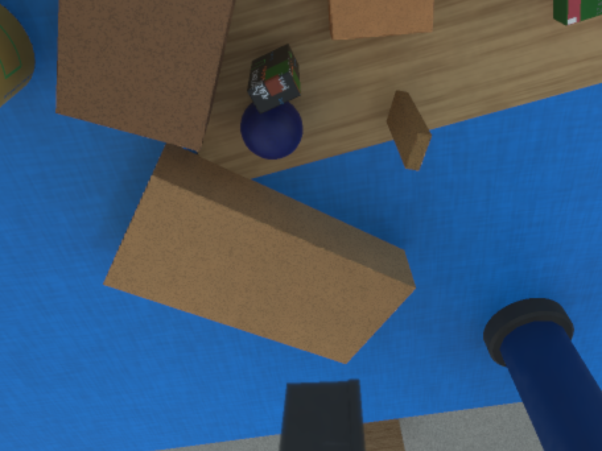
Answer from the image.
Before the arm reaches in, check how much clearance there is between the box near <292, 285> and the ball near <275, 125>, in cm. 3.5
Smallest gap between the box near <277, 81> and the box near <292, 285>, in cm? 7.5
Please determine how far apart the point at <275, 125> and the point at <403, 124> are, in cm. 8.4
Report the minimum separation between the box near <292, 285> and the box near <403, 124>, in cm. 9.4
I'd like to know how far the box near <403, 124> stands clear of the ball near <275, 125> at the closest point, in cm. 6.3
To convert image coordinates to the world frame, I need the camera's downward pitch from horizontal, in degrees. 54
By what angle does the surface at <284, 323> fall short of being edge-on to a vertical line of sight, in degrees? 90
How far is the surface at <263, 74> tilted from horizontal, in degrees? 90
